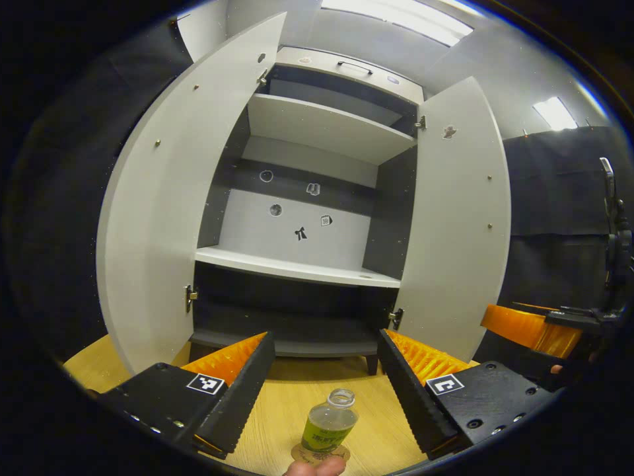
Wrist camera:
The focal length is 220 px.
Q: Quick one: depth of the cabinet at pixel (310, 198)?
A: 0.659 m
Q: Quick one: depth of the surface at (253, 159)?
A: 0.620 m
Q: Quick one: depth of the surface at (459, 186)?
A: 0.327 m
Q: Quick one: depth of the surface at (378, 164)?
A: 0.701 m
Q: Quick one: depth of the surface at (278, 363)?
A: 0.483 m
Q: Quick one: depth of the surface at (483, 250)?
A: 0.259 m
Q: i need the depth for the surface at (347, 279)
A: 0.422 m
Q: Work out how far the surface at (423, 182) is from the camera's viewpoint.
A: 0.440 m
